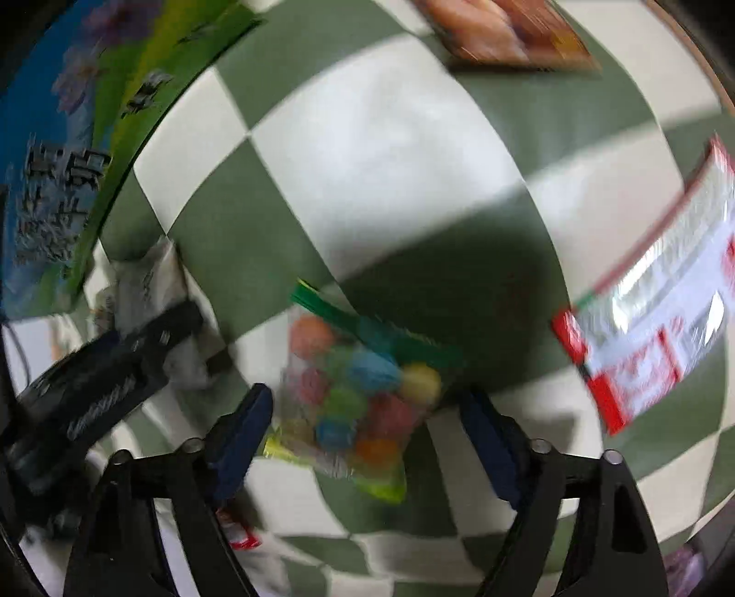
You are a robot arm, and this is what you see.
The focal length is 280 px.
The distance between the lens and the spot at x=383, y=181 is 8.8 centimeters.
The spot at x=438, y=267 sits 9.4 centimeters from the camera.
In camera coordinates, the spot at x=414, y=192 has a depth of 8.7 centimeters.
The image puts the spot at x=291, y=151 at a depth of 9.2 centimeters.
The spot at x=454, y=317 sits 9.7 centimeters from the camera.
